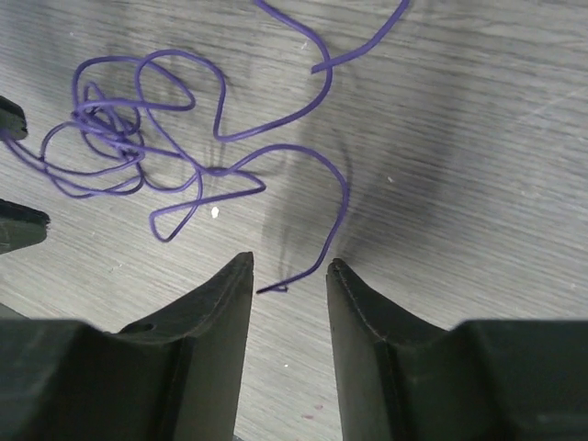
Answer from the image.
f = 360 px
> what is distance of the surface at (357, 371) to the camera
7.4 cm.
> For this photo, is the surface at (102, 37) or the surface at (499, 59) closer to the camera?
The surface at (499, 59).
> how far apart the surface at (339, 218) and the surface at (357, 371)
7.5 cm.
